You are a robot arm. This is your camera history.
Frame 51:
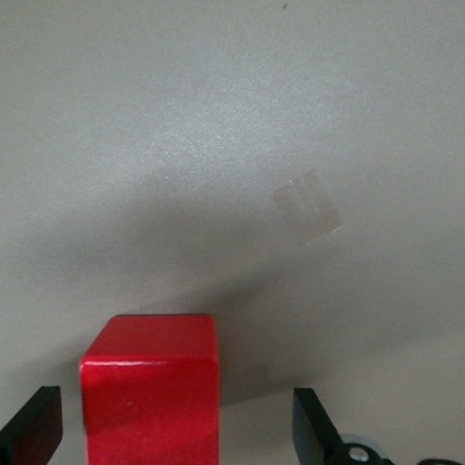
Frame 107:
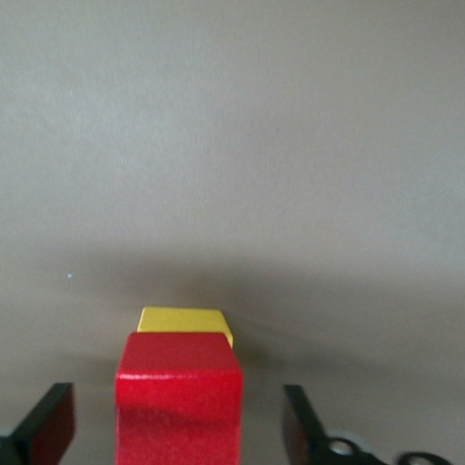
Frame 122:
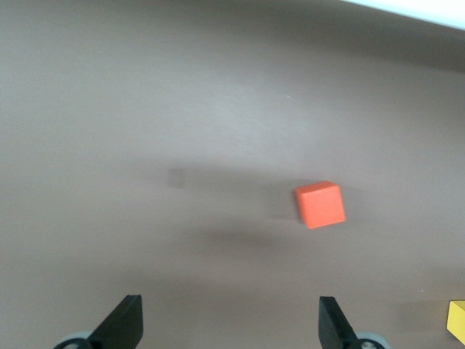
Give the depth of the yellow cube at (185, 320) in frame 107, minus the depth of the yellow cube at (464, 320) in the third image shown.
-21.1 centimeters

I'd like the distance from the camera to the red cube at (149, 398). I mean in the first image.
~14.2 centimeters

